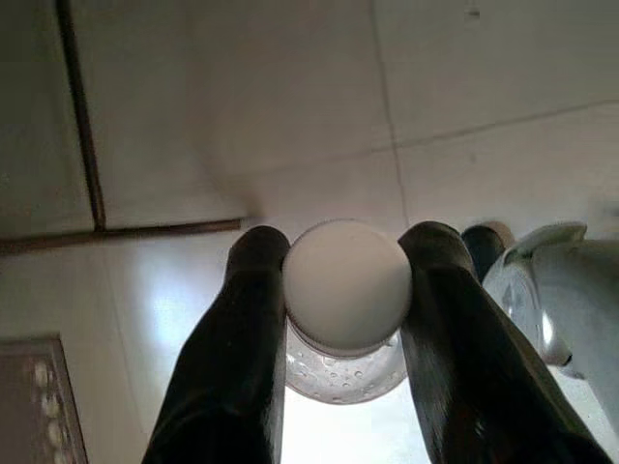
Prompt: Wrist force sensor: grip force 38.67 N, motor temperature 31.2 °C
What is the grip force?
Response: 38.67 N

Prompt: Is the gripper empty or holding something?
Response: Holding something

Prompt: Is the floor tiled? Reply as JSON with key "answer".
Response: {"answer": "yes"}

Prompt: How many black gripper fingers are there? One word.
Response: Two

Prompt: Camera-to-point [306, 304] range in cm? Roughly is fine. Spell it out.
Response: Eight centimetres

